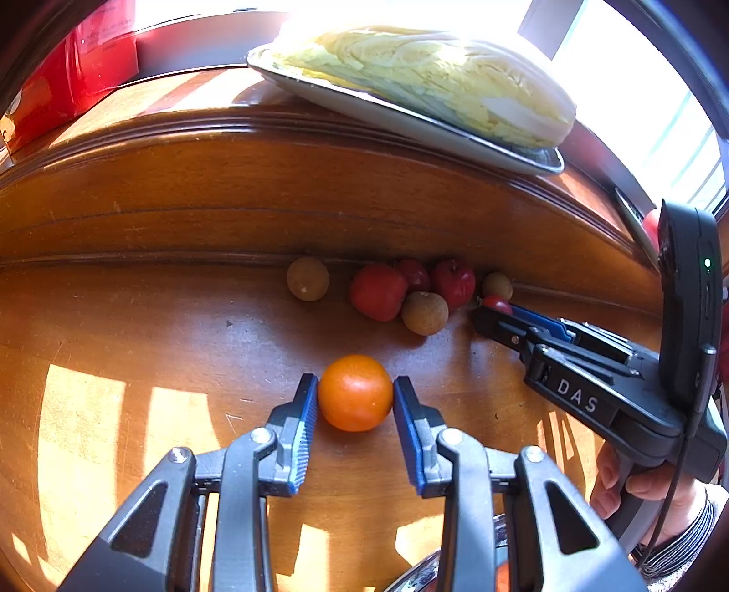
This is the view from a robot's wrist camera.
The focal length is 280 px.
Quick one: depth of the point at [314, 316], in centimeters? 16.0 cm
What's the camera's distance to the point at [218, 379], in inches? 5.1 in
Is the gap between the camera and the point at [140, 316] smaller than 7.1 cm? No
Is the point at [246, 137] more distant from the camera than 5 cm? Yes
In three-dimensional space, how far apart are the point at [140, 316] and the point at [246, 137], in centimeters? 11.9 cm
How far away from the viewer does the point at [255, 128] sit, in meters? 0.096 m
